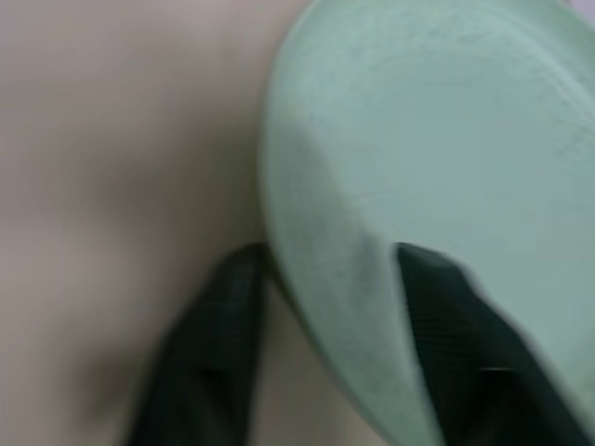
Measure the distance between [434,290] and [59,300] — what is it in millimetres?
84

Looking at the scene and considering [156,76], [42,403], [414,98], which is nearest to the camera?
[42,403]

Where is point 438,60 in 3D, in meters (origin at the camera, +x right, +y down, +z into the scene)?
(0.061, -0.071, 0.157)

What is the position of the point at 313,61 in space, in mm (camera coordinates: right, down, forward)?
(6, -58, 130)

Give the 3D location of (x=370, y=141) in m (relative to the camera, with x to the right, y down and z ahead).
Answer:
(0.027, -0.030, 0.134)

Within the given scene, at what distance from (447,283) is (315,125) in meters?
0.071

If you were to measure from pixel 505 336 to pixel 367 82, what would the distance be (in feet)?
0.341

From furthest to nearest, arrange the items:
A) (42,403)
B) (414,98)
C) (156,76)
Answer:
(414,98)
(156,76)
(42,403)

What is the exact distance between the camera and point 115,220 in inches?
3.60

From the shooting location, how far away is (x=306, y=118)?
124 millimetres

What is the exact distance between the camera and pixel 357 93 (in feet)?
0.446

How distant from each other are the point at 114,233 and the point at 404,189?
0.097 meters

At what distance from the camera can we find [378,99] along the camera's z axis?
140 mm

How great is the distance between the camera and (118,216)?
92mm

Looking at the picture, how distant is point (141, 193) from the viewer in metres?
0.096

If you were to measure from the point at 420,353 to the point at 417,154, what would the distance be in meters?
0.082

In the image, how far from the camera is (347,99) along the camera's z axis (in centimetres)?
13.3

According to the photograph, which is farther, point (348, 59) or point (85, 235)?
point (348, 59)

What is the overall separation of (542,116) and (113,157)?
192 millimetres

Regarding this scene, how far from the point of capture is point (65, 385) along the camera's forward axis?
0.078 meters

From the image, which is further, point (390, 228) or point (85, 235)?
point (390, 228)

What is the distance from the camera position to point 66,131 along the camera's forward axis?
9.3cm

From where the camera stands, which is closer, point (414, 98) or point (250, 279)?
point (250, 279)
